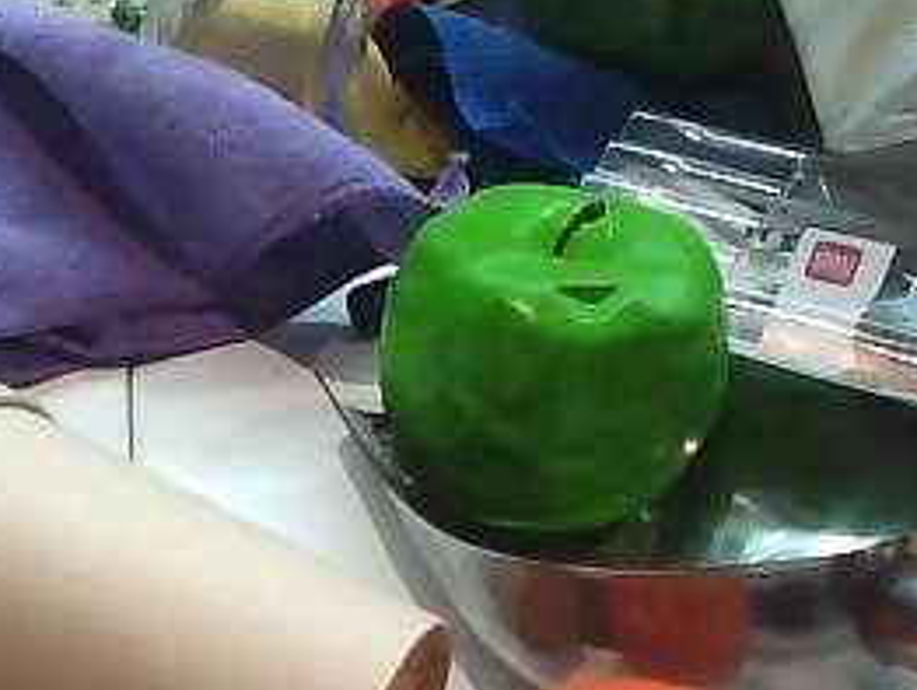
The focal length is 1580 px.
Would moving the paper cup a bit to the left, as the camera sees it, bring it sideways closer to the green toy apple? no
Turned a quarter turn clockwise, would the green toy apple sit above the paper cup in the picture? no
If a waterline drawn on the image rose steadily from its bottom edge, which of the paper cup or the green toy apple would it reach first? the paper cup
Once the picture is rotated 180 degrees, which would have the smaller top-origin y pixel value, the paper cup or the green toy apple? the paper cup
